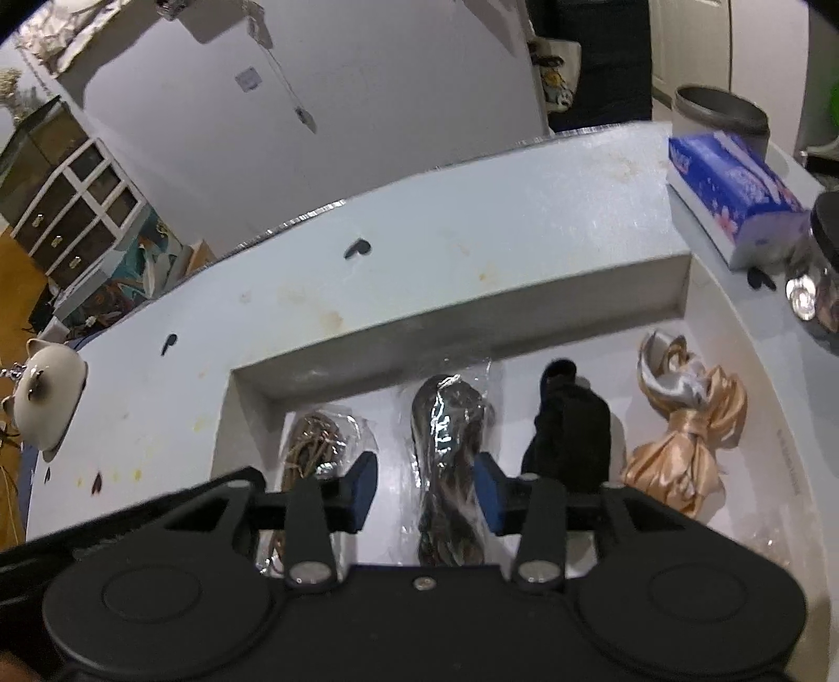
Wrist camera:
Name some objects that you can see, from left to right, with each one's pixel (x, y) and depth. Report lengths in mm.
- brown cord in plastic bag: [315, 442], 250 mm
- white shallow box: [394, 534], 211 mm
- peach satin ribbon: [679, 469], 151 mm

